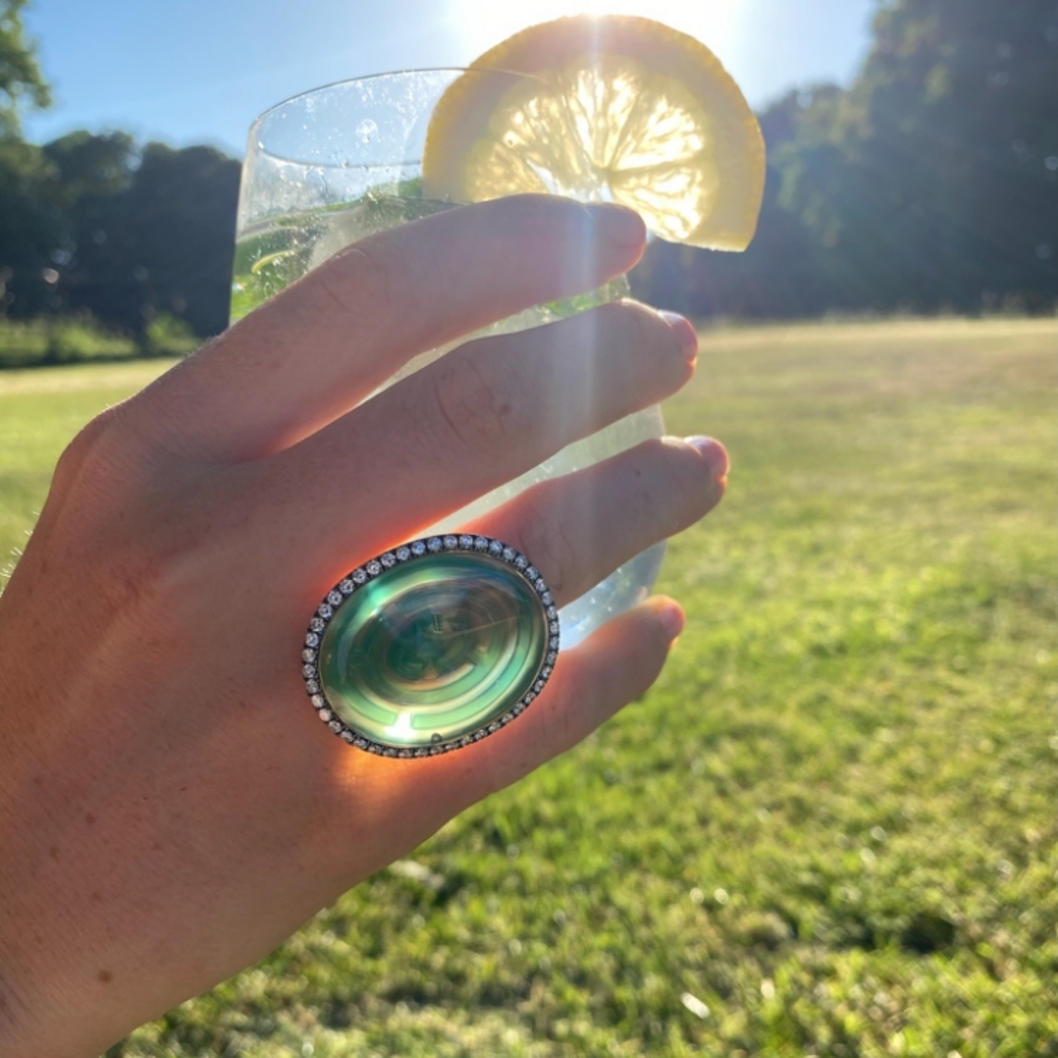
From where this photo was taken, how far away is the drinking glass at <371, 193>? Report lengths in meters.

0.245 meters

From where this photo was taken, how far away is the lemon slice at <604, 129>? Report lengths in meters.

0.253 meters

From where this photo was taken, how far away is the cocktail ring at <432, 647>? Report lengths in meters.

0.217 meters

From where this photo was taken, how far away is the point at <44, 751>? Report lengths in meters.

0.218 meters

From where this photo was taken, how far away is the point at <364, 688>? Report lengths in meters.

0.214 meters

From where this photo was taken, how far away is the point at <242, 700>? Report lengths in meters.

0.215 meters

